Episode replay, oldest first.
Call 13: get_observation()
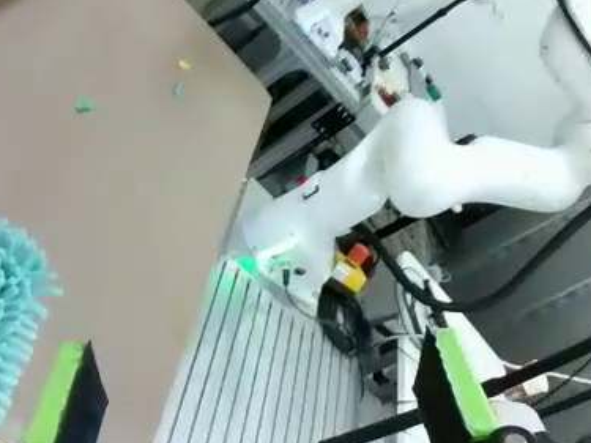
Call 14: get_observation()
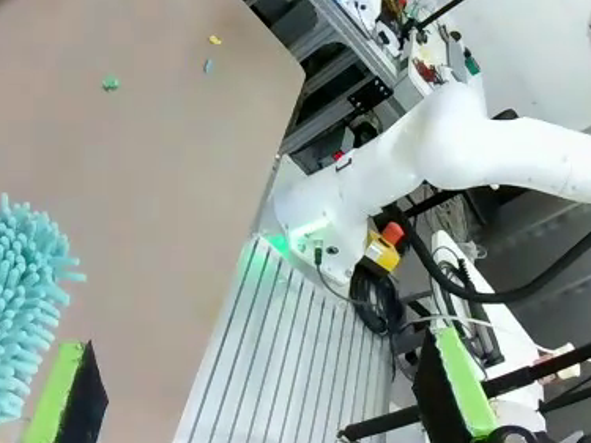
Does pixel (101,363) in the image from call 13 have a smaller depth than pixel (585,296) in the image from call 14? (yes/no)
Yes
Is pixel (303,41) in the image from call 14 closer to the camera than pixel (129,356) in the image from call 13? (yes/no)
No
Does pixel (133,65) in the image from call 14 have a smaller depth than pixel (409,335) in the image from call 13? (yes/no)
Yes
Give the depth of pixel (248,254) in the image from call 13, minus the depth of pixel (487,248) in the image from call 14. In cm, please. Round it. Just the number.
-272
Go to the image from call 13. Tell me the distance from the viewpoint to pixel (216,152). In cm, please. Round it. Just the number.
84
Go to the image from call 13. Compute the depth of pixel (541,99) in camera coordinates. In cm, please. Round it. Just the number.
364
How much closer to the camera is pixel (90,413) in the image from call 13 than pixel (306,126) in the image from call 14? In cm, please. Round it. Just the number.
217
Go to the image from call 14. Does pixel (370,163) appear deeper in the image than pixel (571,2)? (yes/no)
No
